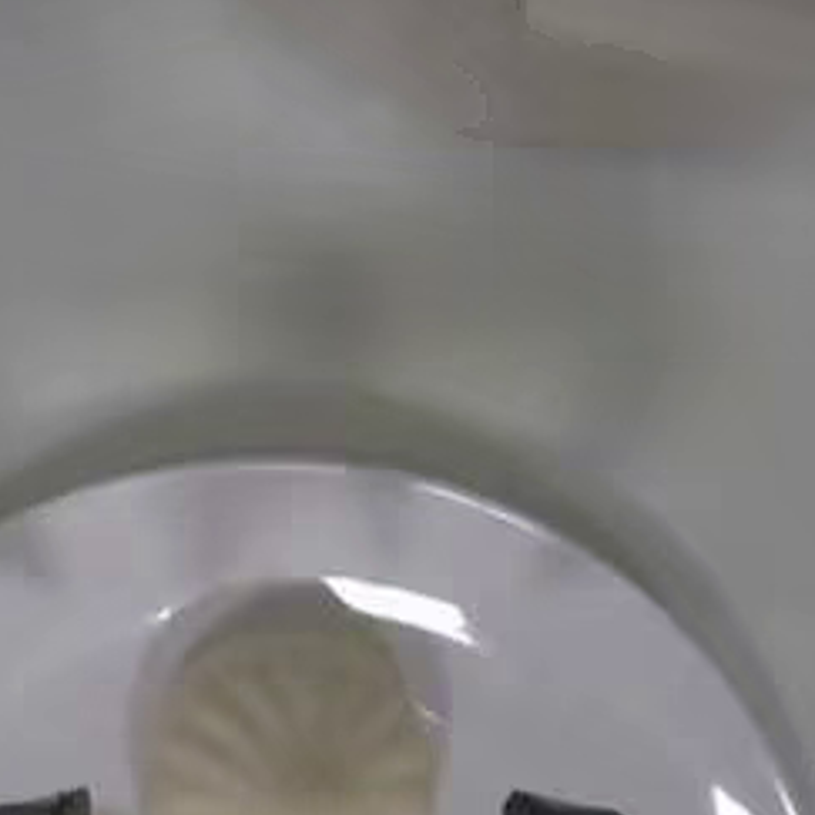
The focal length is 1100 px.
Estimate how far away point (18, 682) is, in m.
0.284
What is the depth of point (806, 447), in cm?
32.7
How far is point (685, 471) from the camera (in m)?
0.322
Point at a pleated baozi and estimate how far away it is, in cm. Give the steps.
Pixel: (290, 749)
Edges: (142, 764), (441, 764)
Size in pixels = 441 − 142 = 299 px
Actual size ≈ 8.1 cm
Distance = focal length × actual size ÷ size in pixels = 1100 × 8.1 ÷ 299 = 29.8 cm
